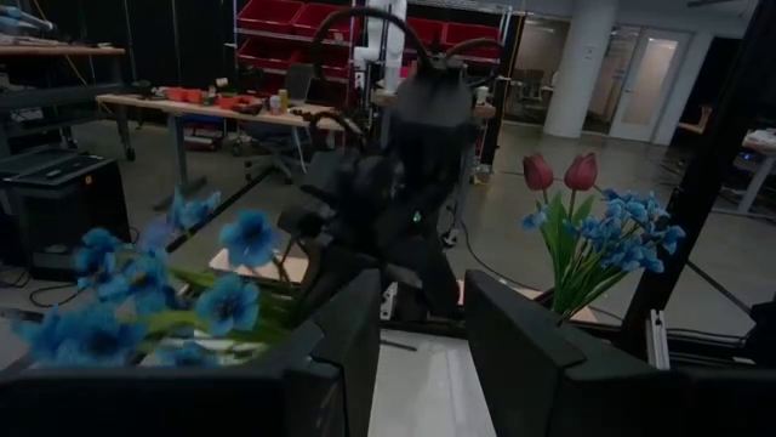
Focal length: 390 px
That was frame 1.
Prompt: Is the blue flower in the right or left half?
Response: left

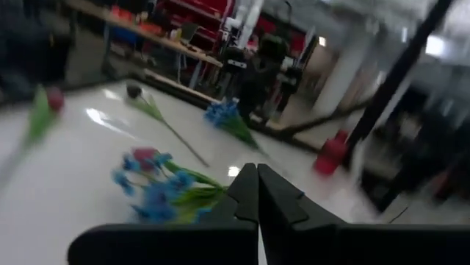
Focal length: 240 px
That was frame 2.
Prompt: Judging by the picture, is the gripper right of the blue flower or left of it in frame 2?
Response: right

